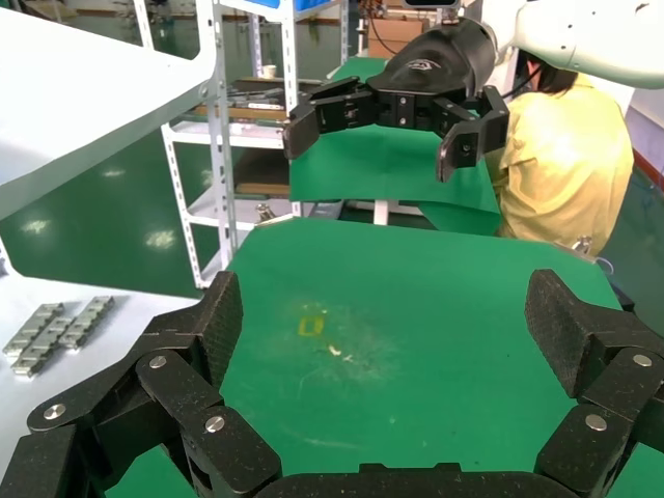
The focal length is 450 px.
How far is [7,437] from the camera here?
0.583m

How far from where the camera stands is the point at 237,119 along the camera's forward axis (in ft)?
5.576

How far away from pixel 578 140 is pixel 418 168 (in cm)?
49.2

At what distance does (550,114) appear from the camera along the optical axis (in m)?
1.365

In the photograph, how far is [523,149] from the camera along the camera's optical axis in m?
1.405

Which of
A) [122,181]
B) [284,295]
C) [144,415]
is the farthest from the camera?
[122,181]

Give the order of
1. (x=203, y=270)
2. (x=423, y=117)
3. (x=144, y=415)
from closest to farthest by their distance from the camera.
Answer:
(x=144, y=415) < (x=423, y=117) < (x=203, y=270)

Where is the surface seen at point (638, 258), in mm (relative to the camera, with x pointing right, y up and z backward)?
(1836, -59, -2609)

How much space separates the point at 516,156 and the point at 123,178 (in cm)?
258.1

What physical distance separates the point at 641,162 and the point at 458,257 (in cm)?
403.6

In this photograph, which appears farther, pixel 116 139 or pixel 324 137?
pixel 324 137

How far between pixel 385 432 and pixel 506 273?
0.367 m

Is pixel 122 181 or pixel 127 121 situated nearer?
pixel 127 121

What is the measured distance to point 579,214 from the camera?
1416mm

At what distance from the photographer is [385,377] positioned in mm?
526

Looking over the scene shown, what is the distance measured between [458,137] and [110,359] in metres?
0.639

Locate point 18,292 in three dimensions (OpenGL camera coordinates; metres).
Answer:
(-0.565, -0.078, -0.831)

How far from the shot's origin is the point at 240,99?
173.1 centimetres

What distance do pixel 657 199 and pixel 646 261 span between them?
1.034 metres

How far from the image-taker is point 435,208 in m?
1.519

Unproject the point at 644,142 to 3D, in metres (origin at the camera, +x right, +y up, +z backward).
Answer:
(2.734, 0.931, -3.813)

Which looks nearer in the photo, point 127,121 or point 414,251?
point 127,121

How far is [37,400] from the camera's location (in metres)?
0.631
